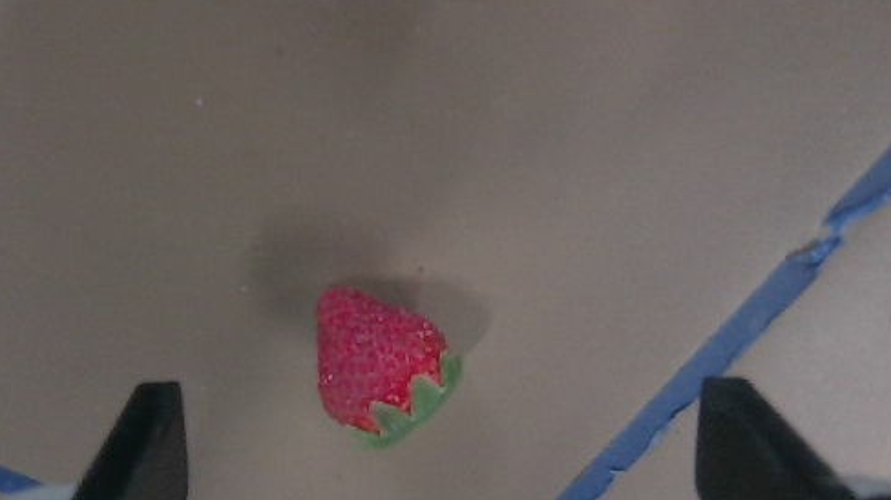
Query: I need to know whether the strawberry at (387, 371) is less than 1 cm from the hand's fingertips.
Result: no
